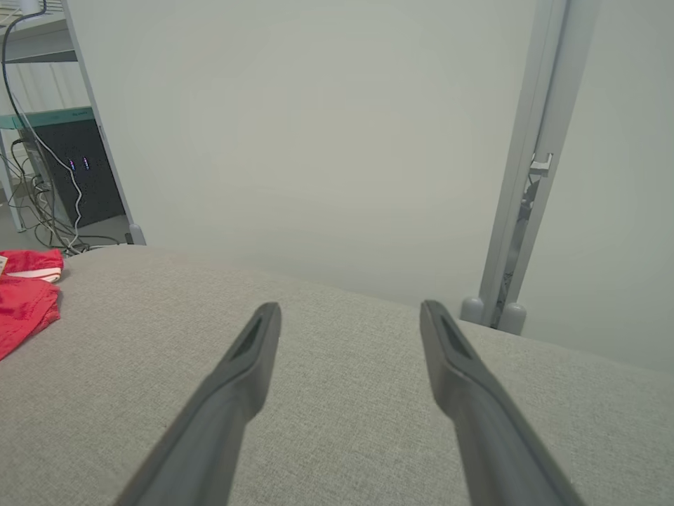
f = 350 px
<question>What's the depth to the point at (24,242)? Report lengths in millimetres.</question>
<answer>The camera is 1614 mm from the point at (24,242).</answer>
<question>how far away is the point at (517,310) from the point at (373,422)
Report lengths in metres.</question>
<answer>I get 0.480 m.</answer>
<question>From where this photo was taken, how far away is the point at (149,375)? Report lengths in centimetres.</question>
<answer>Roughly 29.5 cm.</answer>
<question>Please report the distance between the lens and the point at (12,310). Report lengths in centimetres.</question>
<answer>The camera is 35.7 cm from the point at (12,310).</answer>
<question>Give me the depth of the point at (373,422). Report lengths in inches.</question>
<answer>9.7 in, roughly.</answer>
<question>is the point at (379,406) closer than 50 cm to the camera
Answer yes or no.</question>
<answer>Yes</answer>
